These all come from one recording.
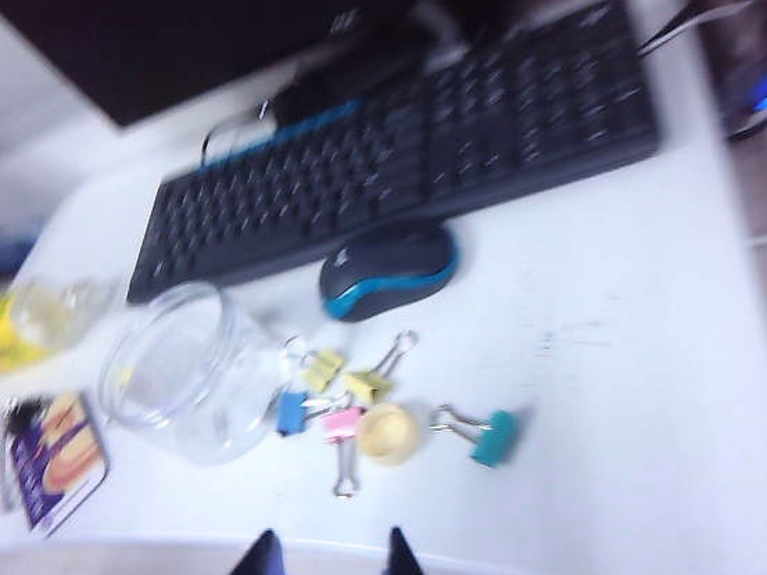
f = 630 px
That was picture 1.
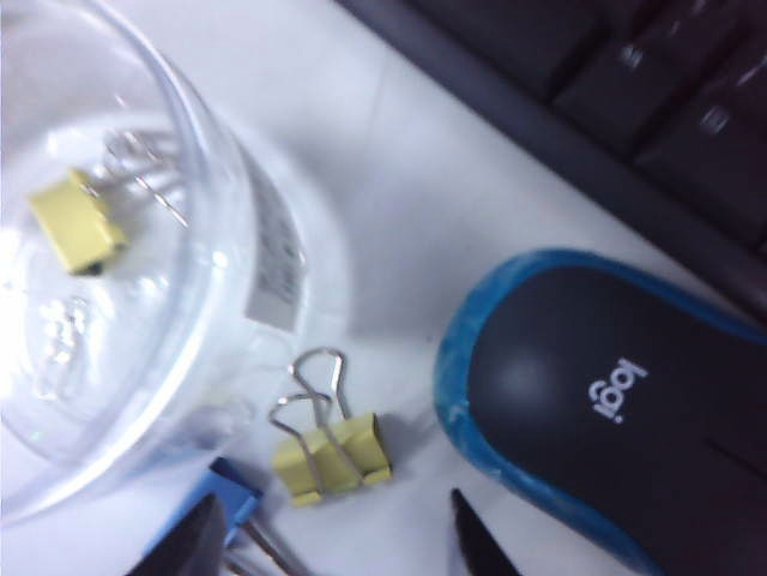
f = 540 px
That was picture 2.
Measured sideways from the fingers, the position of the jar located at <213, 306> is two centimetres left.
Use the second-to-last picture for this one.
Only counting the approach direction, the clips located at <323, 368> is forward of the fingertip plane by twenty-five centimetres.
